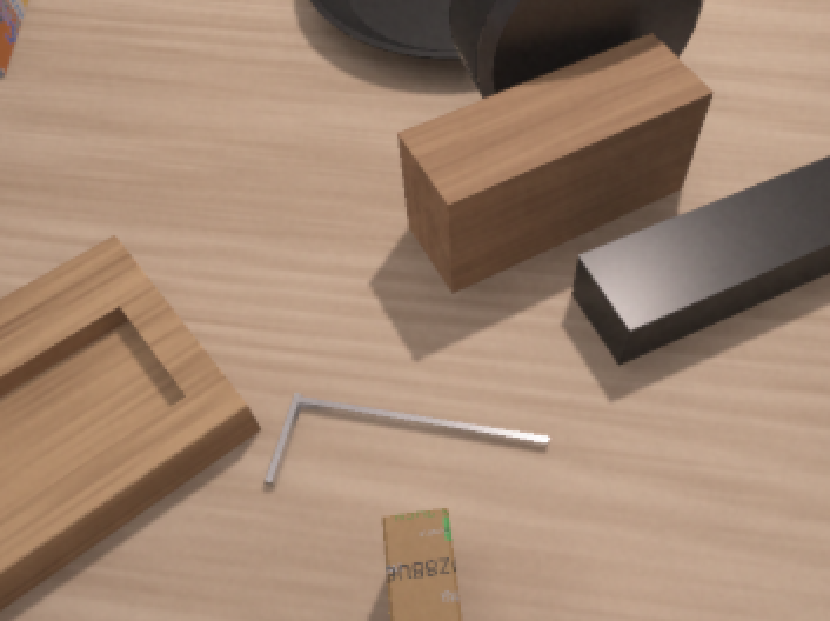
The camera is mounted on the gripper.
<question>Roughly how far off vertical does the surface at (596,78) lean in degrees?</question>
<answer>90</answer>
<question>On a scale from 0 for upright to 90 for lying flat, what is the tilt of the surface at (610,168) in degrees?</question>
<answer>0</answer>
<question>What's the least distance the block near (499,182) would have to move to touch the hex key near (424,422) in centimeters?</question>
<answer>4.7</answer>
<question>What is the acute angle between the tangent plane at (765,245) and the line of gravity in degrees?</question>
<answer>90</answer>
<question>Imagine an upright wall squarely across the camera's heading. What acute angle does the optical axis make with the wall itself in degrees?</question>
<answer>34</answer>
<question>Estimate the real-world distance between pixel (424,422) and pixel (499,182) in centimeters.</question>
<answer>7.5</answer>
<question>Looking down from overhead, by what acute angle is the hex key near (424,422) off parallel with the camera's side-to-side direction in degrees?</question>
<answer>13</answer>
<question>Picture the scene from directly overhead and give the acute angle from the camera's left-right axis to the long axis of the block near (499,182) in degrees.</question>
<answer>27</answer>
